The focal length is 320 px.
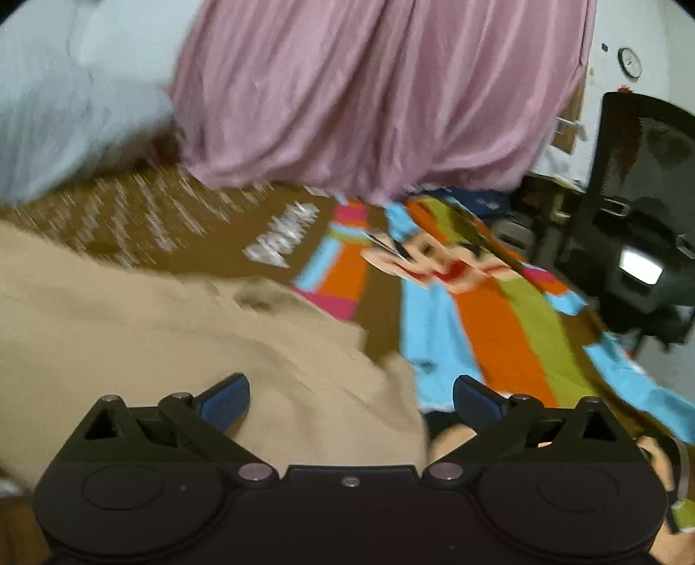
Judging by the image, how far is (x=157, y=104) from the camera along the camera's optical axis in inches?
32.51

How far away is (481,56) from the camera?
1016 mm

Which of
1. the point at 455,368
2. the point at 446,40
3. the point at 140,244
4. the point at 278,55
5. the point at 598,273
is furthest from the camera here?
the point at 446,40

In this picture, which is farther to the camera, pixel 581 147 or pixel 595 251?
pixel 581 147

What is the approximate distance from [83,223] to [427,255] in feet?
2.344

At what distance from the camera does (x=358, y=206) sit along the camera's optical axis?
97.8 centimetres

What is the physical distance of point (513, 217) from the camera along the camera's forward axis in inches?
42.34

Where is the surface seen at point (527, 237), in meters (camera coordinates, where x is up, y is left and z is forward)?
(0.223, -0.630, 1.023)

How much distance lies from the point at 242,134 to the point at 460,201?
0.830 metres

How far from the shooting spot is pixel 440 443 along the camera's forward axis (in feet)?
0.685

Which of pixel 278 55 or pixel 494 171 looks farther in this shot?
pixel 494 171

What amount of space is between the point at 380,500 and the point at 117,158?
1073 millimetres

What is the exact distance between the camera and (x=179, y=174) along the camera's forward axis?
86.2 cm

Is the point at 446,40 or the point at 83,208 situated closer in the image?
the point at 83,208

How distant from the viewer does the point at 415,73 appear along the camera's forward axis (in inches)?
41.83

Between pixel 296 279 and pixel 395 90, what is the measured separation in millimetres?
1031

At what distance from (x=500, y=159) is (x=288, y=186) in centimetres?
92.1

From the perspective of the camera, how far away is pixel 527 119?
1160 millimetres

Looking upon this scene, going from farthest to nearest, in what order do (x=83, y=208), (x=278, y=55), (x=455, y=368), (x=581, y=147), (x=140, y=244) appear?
1. (x=581, y=147)
2. (x=278, y=55)
3. (x=83, y=208)
4. (x=140, y=244)
5. (x=455, y=368)

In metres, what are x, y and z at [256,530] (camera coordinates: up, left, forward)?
(-0.036, 0.015, 0.040)

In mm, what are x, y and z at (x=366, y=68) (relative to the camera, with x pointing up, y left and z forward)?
(875, -60, 1005)

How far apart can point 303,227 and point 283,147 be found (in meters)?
0.500

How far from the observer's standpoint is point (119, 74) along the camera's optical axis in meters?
0.999
